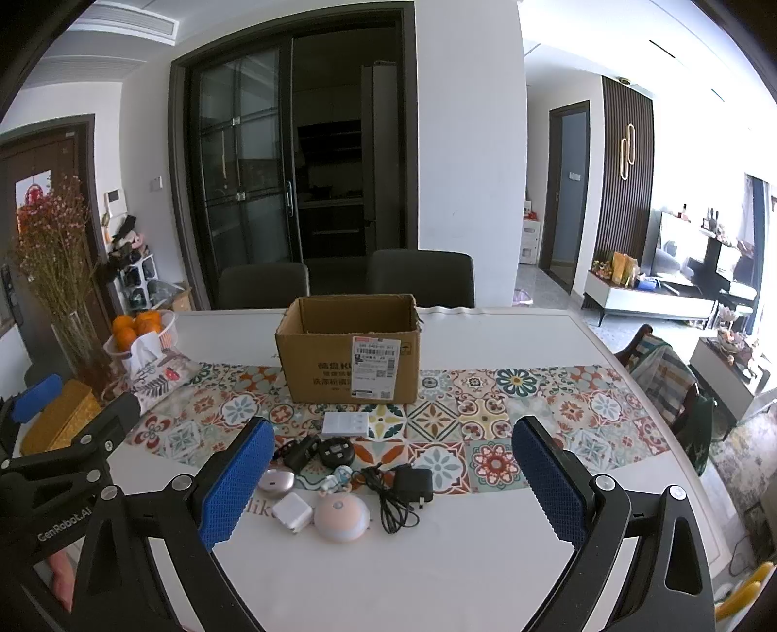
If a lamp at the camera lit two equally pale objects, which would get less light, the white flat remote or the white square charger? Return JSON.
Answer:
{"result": "the white flat remote"}
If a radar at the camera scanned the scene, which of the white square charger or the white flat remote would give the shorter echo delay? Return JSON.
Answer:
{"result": "the white square charger"}
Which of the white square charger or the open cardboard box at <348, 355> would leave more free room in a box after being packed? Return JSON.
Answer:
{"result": "the white square charger"}
